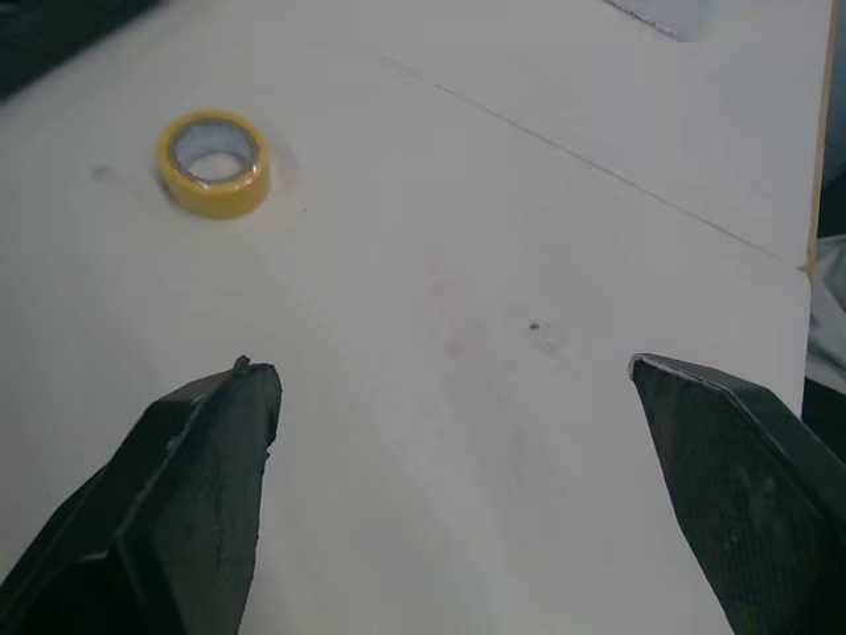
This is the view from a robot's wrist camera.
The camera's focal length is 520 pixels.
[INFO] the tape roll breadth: 4.1 centimetres
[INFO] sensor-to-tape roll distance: 21.6 centimetres
